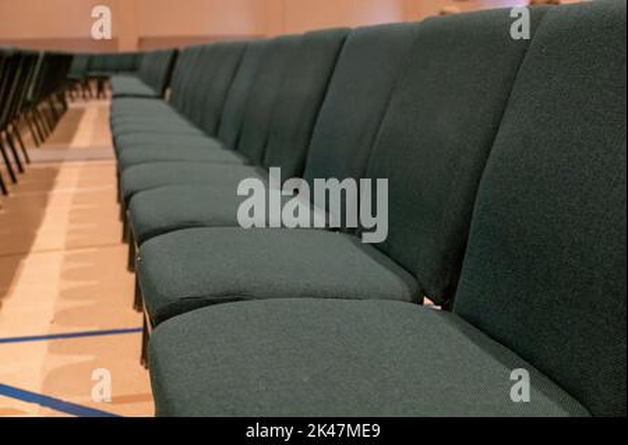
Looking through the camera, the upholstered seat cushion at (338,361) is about 1.191 m away.
